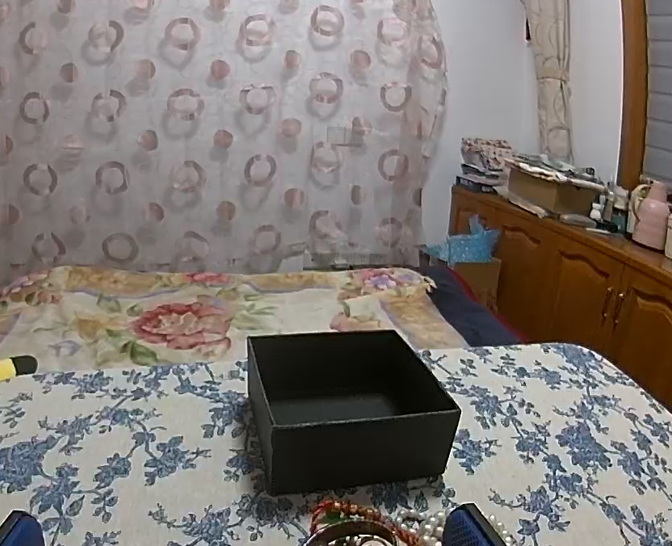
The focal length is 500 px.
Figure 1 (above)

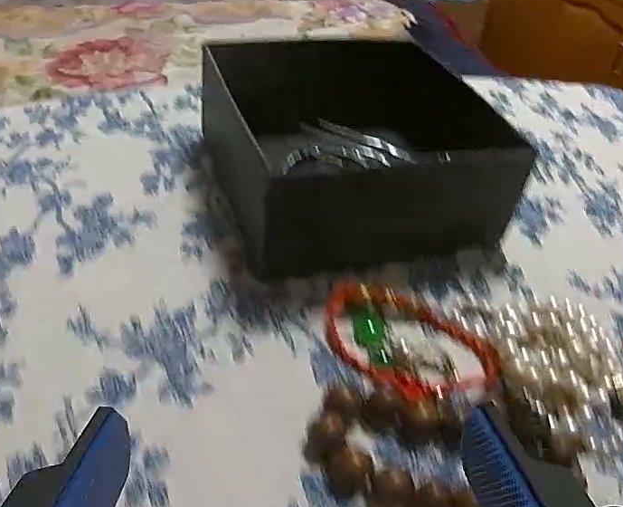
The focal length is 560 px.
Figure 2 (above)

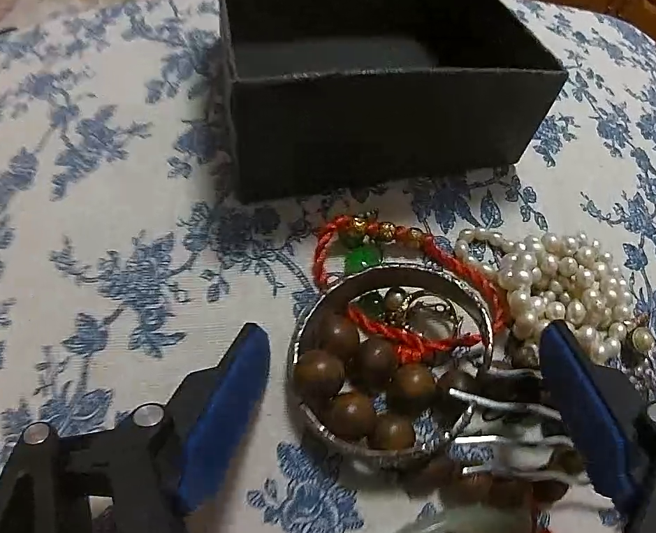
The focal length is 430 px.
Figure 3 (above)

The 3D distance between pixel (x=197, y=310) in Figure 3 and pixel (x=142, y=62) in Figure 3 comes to 15 centimeters.
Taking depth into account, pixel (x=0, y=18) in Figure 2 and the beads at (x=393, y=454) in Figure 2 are 136 centimeters apart.
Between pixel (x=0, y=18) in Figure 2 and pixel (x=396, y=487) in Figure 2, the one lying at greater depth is pixel (x=0, y=18) in Figure 2.
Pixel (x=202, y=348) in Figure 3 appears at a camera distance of 13 centimeters.
